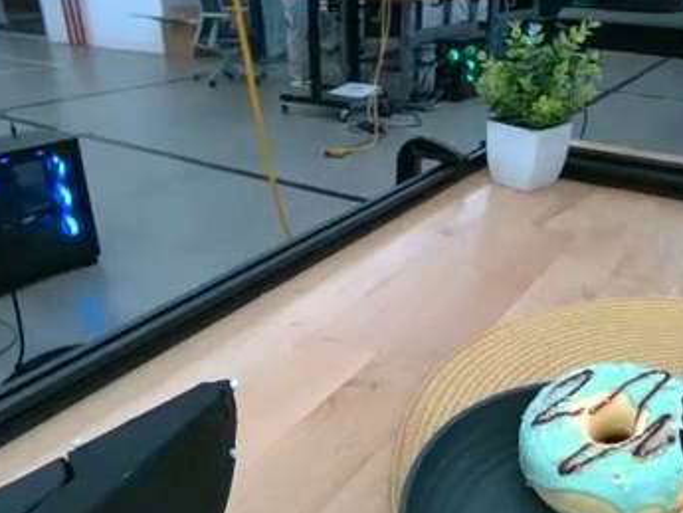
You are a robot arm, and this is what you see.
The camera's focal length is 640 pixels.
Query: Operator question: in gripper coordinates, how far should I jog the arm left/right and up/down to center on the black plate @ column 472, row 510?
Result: You'd move 2.2 centimeters right and 12.9 centimeters down.
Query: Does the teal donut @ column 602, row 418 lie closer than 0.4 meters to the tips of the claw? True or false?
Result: true
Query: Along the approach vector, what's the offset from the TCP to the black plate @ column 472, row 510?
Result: Close to 12.6 centimeters.
